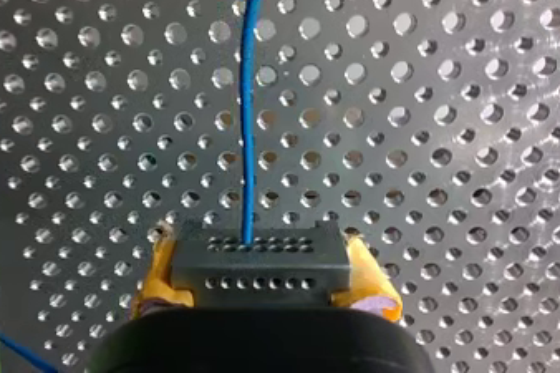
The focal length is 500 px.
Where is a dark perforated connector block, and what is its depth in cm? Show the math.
Location: (282, 271)
Endpoints: (173, 264), (348, 264)
Apparent size = 348 - 173 = 175 px
Real size ≈ 4.0 cm
Depth = focal length * real size / apparent size = 500 * 4.0 / 175 = 11.4 cm
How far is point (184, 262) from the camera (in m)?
0.116
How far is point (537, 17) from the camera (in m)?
0.210
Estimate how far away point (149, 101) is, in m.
0.235
